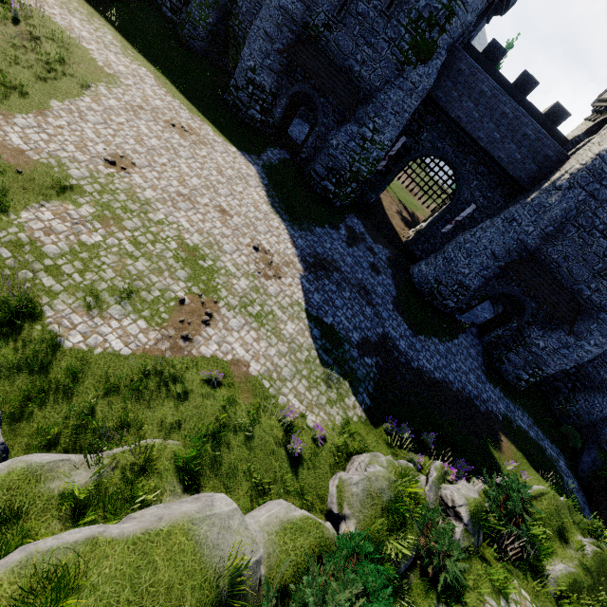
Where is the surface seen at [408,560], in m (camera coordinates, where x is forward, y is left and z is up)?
(7.88, -2.72, -6.66)

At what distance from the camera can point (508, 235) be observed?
1875 cm

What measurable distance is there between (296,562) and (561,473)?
2148 cm

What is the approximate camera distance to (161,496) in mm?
7129

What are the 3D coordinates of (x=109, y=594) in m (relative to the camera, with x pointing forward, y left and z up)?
(4.04, 2.58, -3.87)

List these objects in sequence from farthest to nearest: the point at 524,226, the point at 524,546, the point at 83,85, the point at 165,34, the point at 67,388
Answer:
the point at 165,34
the point at 524,226
the point at 83,85
the point at 524,546
the point at 67,388

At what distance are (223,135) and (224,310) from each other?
13335 mm

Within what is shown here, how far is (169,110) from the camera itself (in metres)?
17.2

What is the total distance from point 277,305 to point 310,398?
4.22 m

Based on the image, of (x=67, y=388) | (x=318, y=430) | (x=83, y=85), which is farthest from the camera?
(x=83, y=85)

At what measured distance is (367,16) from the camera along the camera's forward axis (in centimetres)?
1716

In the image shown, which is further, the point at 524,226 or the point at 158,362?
the point at 524,226

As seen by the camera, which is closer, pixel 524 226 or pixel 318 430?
pixel 318 430

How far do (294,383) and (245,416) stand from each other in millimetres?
2640

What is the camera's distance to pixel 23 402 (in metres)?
7.26

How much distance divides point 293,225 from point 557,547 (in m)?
18.6

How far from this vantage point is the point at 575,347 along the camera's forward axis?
65.5ft

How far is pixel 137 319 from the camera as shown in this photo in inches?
386

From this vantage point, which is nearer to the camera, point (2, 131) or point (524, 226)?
point (2, 131)

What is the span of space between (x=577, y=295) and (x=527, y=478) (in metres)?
11.6

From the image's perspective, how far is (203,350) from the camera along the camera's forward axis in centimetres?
1042

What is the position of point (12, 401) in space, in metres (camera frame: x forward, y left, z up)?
(7.17, 6.87, -2.32)

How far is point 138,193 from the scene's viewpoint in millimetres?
12719
